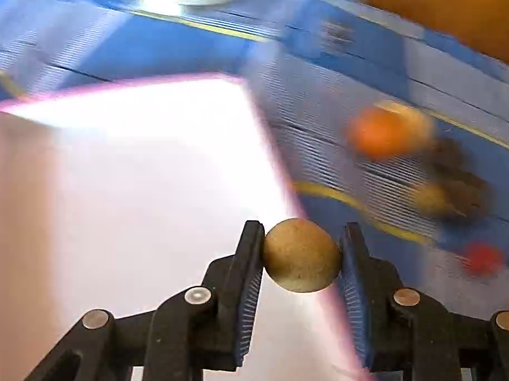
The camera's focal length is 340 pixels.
Operator: Please give distance of the small round tan fruit at [301, 255] from the pink tray at [109, 199]. I need it in centimeters.
Robot: about 14.8 cm
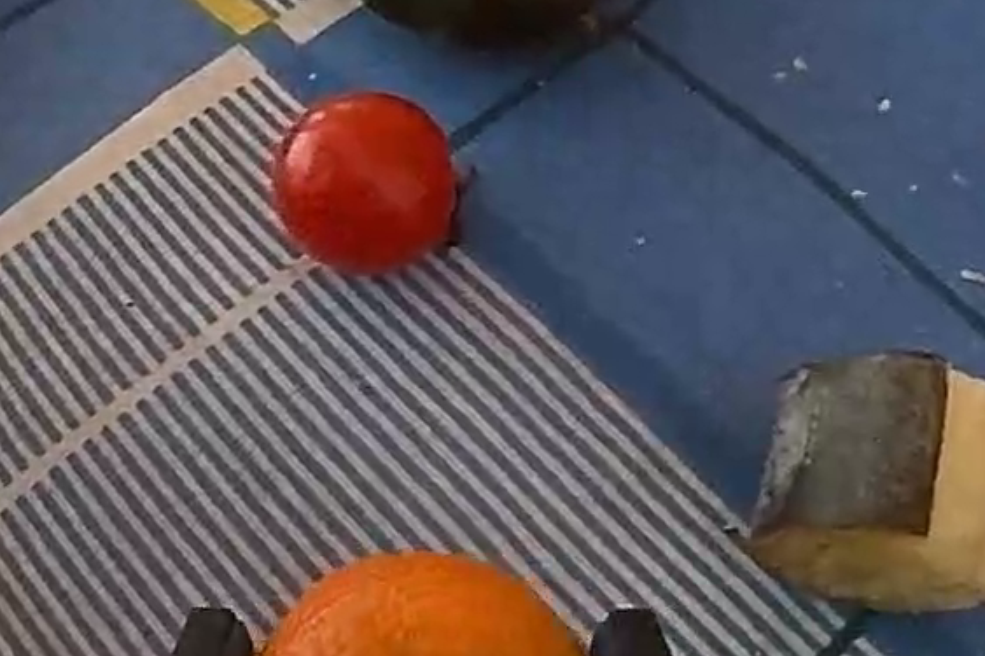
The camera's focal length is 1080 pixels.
Operator: Please give distance of the small red fruit at [364, 177] from the cut chunk at [886, 476]. I need it in centimeters.
Robot: about 7.8 cm
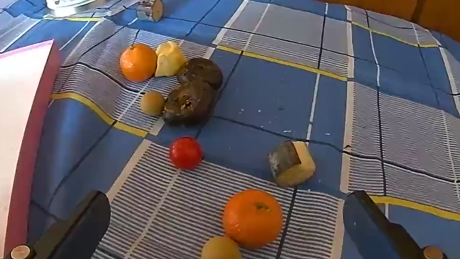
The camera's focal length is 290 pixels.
Operator: Please give distance of the small tan round fruit at [221, 256] from the dark rind at [291, 163]. I need it in centimeters.
Robot: about 8.2 cm
